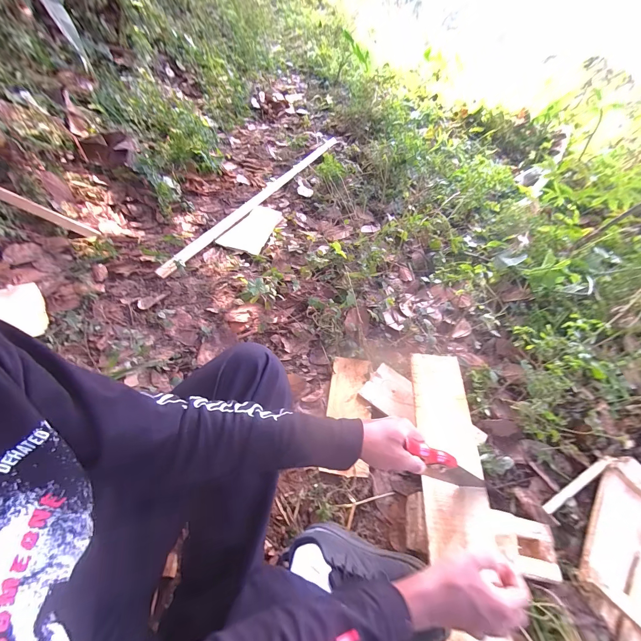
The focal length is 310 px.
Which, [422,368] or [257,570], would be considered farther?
[422,368]

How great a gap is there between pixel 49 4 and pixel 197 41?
5.036ft

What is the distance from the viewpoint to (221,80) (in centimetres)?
197.7

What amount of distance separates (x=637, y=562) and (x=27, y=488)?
0.985 meters

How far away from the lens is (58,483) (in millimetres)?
279

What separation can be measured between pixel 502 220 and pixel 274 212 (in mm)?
958

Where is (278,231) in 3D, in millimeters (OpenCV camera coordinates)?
(-167, -354, 1241)

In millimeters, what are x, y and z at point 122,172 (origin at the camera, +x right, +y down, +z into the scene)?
(-787, -590, 1234)

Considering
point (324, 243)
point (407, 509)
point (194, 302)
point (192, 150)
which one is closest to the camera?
point (407, 509)

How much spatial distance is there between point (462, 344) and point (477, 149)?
1936mm

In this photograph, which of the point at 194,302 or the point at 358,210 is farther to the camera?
the point at 358,210

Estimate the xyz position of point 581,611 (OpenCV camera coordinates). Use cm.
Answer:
(45.3, 50.6, 54.0)

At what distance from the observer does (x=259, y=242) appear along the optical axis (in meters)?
1.184

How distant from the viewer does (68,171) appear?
3.809 feet

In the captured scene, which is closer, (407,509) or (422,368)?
(407,509)

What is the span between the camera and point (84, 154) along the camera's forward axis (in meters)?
1.224

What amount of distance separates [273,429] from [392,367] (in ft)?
1.746

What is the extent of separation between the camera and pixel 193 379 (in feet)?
1.621

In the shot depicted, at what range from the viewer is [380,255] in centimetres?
106.4

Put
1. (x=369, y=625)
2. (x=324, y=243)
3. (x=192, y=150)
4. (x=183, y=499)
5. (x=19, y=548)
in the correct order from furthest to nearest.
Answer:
(x=192, y=150) → (x=324, y=243) → (x=183, y=499) → (x=369, y=625) → (x=19, y=548)

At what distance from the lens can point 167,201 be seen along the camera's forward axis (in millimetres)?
1196

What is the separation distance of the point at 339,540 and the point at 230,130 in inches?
77.74

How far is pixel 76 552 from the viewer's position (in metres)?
0.304
